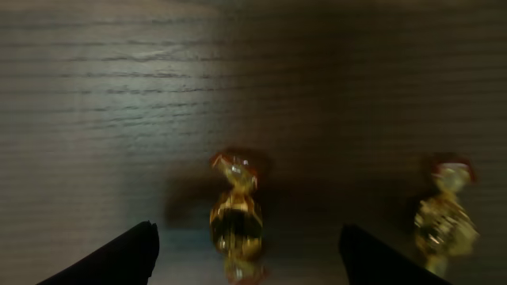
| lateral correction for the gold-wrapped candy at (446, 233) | Right 2.9 in. |
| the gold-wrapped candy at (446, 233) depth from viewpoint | 3.8 in. |
